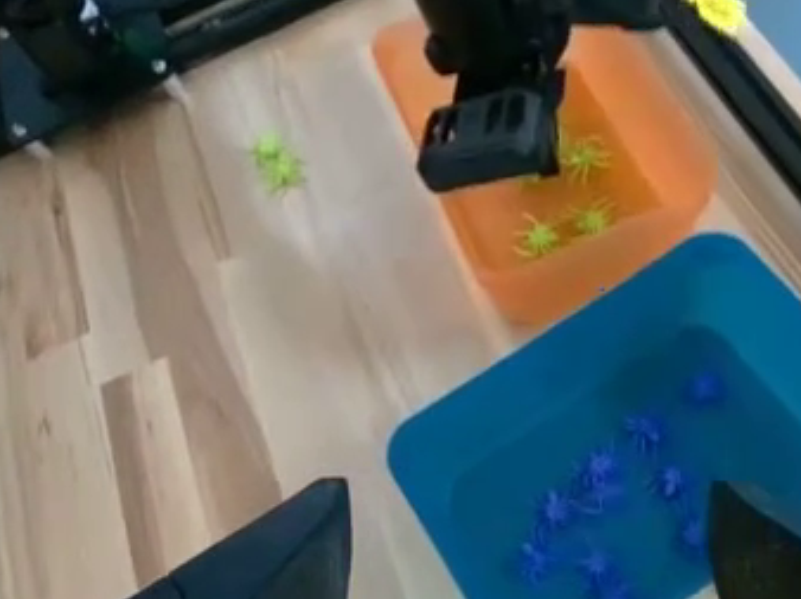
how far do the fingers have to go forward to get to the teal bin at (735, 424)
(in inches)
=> 10 inches from the fingertips.
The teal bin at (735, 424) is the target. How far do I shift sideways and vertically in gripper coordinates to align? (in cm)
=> It's 12 centimeters right and 10 centimeters down.
